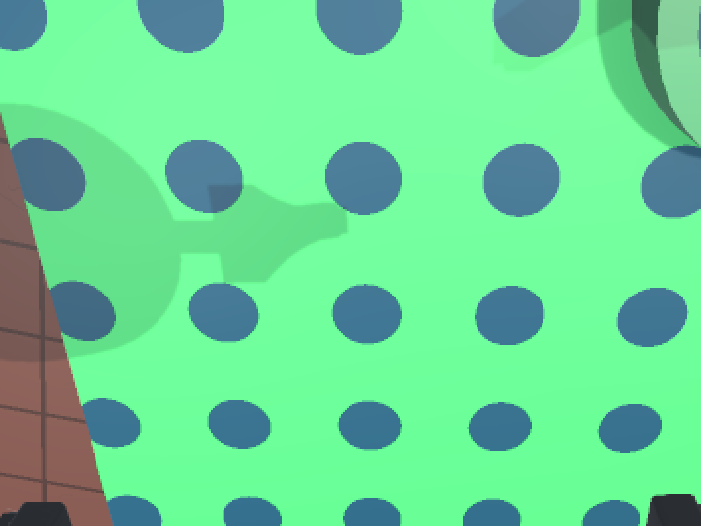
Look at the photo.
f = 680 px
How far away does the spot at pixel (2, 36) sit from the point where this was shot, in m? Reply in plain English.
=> It's about 0.214 m away.
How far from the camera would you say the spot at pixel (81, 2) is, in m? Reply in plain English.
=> Depth: 0.207 m.
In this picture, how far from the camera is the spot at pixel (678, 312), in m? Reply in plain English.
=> Maybe 0.235 m.
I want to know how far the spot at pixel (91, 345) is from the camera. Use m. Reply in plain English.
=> Depth: 0.263 m.
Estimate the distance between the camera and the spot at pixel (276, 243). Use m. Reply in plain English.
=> Estimated at 0.237 m.
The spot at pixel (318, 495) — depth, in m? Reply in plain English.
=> 0.289 m.
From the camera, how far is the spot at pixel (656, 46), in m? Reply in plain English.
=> I'd say 0.174 m.
